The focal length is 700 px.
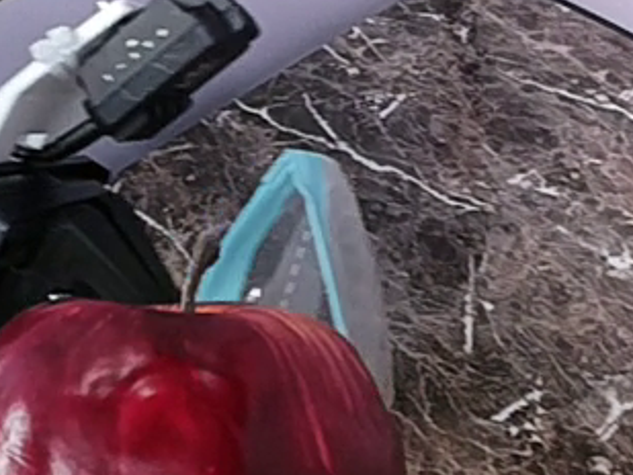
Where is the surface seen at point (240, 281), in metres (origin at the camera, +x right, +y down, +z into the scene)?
(-0.023, 0.013, 0.212)

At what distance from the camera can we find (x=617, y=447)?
1.380 feet

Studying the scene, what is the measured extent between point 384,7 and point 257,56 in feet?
0.642

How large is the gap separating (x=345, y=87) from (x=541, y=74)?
197 mm

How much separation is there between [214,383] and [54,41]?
0.461 feet

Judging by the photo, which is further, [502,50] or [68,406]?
[502,50]

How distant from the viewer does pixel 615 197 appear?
1.792 ft

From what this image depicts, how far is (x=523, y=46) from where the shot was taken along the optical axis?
0.687m

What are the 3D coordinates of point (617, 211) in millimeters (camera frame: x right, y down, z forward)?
(246, -20, 539)

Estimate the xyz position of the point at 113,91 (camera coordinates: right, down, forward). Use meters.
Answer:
(-0.056, -0.041, 0.188)

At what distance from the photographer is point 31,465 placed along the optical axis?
0.075m

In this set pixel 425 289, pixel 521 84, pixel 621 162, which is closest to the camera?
pixel 425 289

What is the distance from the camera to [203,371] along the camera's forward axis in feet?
0.268

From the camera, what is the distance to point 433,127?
0.634 metres

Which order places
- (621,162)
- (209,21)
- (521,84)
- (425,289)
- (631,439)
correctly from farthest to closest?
(521,84)
(621,162)
(425,289)
(631,439)
(209,21)

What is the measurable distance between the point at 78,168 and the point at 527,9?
2.056 ft

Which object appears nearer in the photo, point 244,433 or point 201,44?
point 244,433

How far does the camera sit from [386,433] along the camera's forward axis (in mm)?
93

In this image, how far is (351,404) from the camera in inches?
3.55

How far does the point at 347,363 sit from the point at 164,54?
0.121 meters

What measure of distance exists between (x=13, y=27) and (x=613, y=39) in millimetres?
588

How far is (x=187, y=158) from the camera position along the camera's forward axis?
663 millimetres
